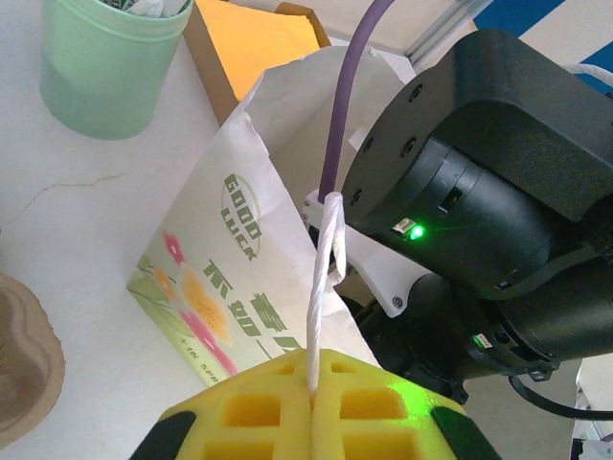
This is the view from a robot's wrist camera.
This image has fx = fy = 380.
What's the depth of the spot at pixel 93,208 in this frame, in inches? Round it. 14 in.
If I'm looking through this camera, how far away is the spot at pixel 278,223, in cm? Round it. 14 cm.
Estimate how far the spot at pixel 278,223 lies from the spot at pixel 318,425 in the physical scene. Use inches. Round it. 4 in.
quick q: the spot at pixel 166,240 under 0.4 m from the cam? Yes.
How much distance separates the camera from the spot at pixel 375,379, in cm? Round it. 7 cm.
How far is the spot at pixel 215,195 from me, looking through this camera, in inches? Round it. 6 in.
